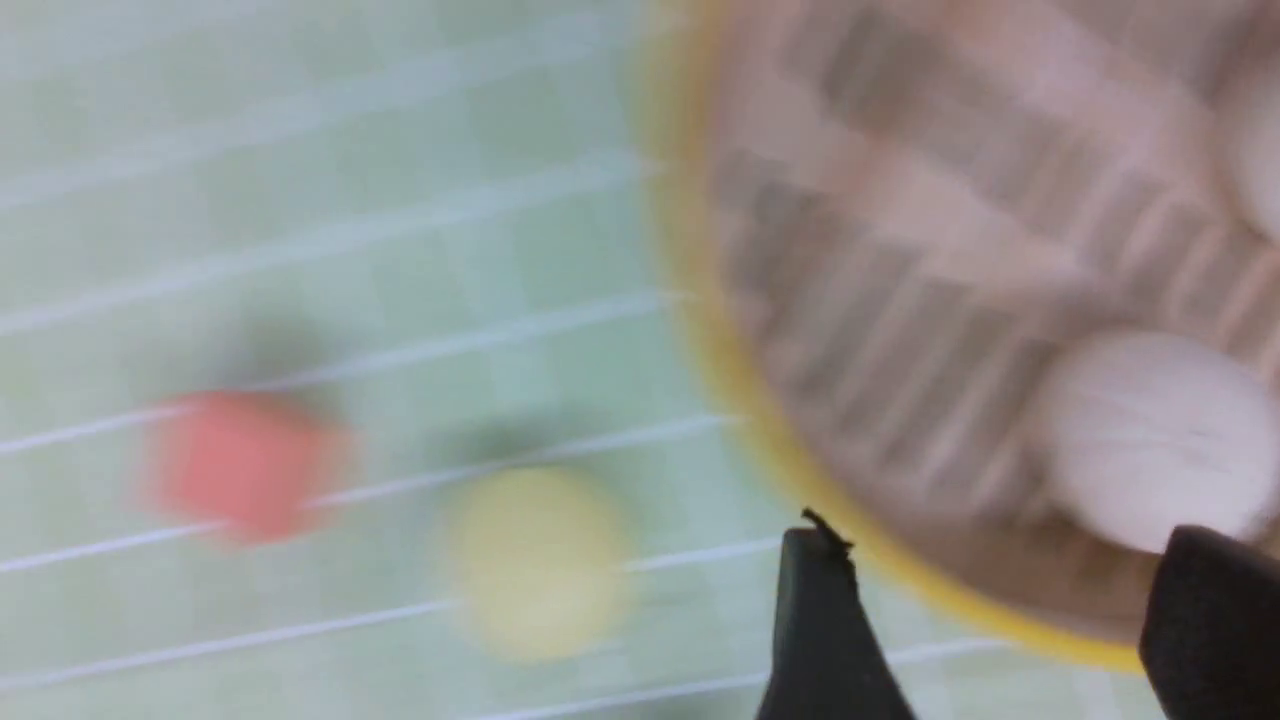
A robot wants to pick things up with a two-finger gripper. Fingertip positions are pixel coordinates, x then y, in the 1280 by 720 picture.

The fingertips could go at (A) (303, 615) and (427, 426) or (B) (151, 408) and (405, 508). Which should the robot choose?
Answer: B

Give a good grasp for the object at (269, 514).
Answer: [[219, 560], [328, 364]]

